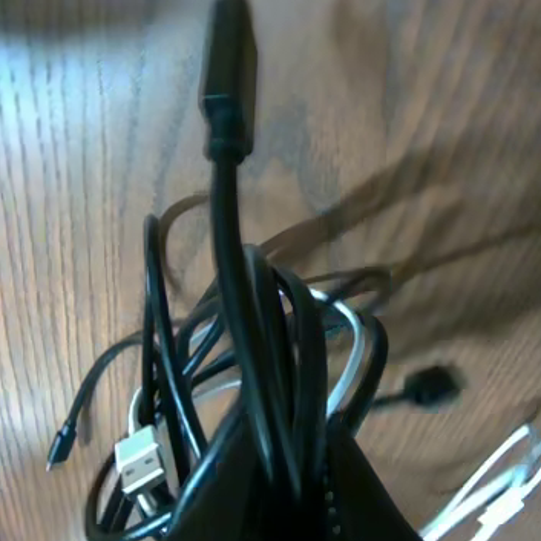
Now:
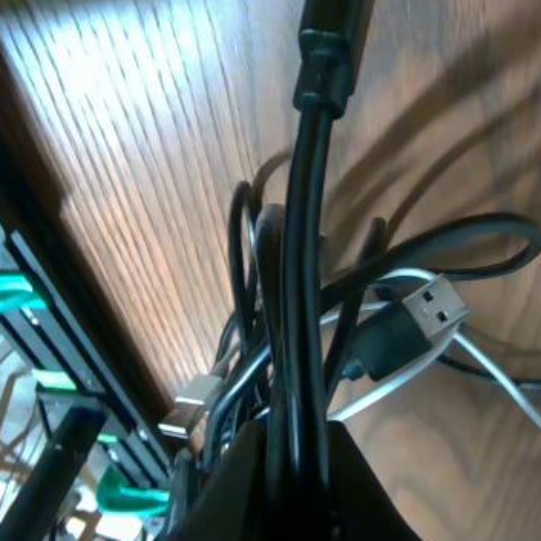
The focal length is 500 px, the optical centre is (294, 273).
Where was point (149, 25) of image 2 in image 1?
[39, 76]
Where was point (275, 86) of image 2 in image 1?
[149, 164]
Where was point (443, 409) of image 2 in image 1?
hidden
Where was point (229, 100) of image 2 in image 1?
[103, 164]
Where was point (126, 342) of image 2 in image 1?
out of view
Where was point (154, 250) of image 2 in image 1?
out of view
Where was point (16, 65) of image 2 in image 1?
out of view
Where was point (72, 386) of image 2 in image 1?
out of view
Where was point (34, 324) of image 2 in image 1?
out of view
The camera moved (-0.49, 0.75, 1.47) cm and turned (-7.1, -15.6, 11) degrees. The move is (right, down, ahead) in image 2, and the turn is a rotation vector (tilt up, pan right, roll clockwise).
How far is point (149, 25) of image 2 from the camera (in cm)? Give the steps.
Same point in image 1: (39, 76)
Lens distortion: small
With the camera's turn undone = (39, 76) rotated by (7.1, 15.6, -11) degrees = (149, 64)
Disparity in y = 64 - 25 = 39 px
Pixels from centre = 64 - 273 = -209 px
Depth = (focal length * move down - pixels from centre * move ahead) / disparity = (500 * 0.75 - (-209) * 1.47) / 39 = (375 - (-307.23)) / 39 = 682.23 / 39 = 17.5 cm
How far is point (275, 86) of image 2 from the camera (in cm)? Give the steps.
Same point in image 1: (149, 164)
Lens distortion: small
With the camera's turn undone = (149, 164) rotated by (7.1, 15.6, -11) degrees = (263, 120)
Disparity in y = 120 - 86 = 34 px
Pixels from centre = 120 - 273 = -153 px
Depth = (focal length * move down - pixels from centre * move ahead) / disparity = (500 * 0.75 - (-153) * 1.47) / 34 = (375 - (-224.91)) / 34 = 599.91 / 34 = 17.6 cm
